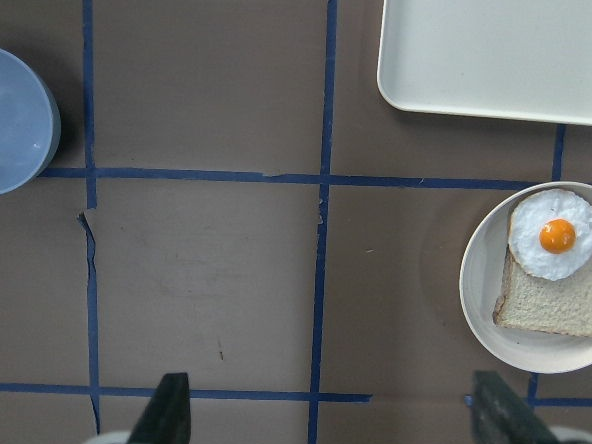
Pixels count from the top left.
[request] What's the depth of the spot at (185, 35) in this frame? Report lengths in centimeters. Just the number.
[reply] 45.9
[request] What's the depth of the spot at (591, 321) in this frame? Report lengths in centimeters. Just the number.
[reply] 48.8
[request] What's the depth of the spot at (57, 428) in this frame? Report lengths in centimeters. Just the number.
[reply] 51.3
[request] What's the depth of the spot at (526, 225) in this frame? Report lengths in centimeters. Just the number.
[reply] 46.6
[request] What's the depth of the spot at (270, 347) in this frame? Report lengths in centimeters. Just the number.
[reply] 50.5
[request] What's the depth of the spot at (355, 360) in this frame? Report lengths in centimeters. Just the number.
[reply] 50.9
